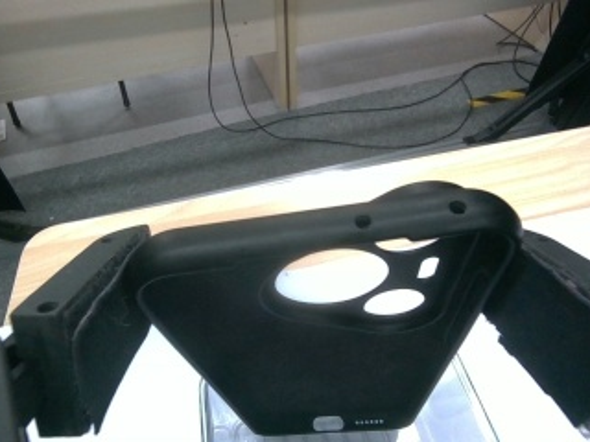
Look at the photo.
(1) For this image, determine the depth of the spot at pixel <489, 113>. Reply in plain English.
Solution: Relative to the camera, the spot at pixel <489, 113> sits at a depth of 1.6 m.
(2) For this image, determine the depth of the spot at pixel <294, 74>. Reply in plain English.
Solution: Relative to the camera, the spot at pixel <294, 74> sits at a depth of 1.4 m.
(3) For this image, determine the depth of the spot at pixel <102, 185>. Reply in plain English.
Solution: Relative to the camera, the spot at pixel <102, 185> sits at a depth of 1.3 m.
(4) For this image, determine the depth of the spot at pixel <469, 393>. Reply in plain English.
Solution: Relative to the camera, the spot at pixel <469, 393> sits at a depth of 0.2 m.
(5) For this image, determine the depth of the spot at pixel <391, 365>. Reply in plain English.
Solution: Relative to the camera, the spot at pixel <391, 365> sits at a depth of 0.1 m.
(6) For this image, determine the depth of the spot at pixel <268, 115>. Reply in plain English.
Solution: Relative to the camera, the spot at pixel <268, 115> sits at a depth of 1.6 m.
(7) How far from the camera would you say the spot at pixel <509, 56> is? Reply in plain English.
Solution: The camera sees the spot at pixel <509, 56> at a depth of 1.8 m.
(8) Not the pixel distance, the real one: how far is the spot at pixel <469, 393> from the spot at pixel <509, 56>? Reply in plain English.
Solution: From the spot at pixel <469, 393> to the spot at pixel <509, 56> it is 2.0 m.
